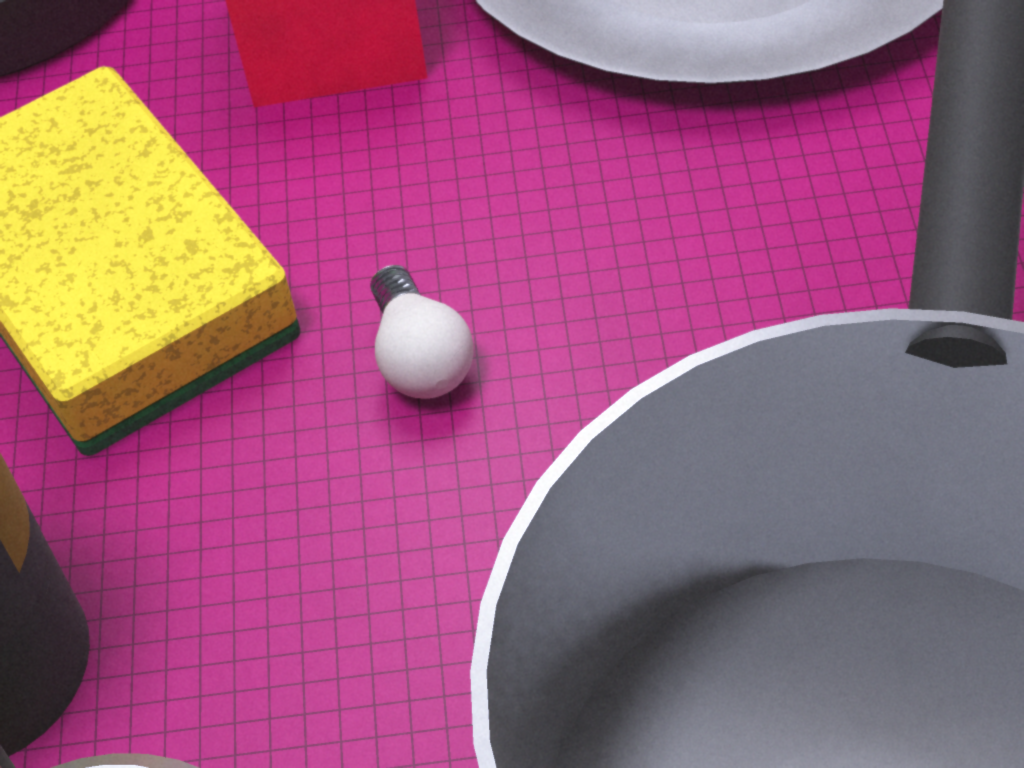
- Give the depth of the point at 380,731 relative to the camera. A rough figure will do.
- 45 centimeters
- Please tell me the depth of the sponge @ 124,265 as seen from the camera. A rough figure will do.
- 51 centimeters
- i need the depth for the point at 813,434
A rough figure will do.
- 42 centimeters
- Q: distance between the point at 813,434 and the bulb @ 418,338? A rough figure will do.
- 12 centimeters
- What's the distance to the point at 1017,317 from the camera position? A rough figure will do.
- 51 centimeters
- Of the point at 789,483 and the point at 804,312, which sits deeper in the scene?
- the point at 804,312
